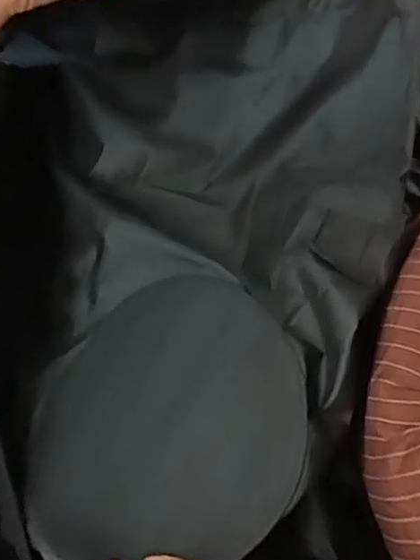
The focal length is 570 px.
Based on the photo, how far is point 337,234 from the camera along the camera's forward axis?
38.8cm

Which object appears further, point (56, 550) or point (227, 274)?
point (227, 274)

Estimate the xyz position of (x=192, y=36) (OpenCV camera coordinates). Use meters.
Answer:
(-0.015, -0.202, 0.454)

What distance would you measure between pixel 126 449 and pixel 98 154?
22.6 centimetres

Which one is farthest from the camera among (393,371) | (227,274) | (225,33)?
(225,33)

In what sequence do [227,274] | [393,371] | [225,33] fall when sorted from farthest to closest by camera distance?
1. [225,33]
2. [227,274]
3. [393,371]

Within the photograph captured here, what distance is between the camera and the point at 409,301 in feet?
1.174

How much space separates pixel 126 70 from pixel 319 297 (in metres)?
0.245

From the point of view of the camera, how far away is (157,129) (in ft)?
1.494

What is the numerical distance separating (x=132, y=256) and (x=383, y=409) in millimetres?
204

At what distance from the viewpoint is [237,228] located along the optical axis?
44.3cm

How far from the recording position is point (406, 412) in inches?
13.14

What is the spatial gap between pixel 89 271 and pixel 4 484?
0.158 meters

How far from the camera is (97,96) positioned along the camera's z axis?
0.450m

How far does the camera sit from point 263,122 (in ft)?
1.470

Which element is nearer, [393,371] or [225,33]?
[393,371]

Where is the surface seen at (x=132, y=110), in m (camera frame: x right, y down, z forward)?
(-0.064, -0.139, 0.456)

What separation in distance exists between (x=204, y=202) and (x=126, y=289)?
9.1 centimetres

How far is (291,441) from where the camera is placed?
0.347 meters

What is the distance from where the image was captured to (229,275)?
15.96 inches

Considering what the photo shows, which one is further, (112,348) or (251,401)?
(112,348)

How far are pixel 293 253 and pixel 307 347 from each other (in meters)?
0.063

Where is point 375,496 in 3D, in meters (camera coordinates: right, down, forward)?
(0.098, 0.128, 0.362)
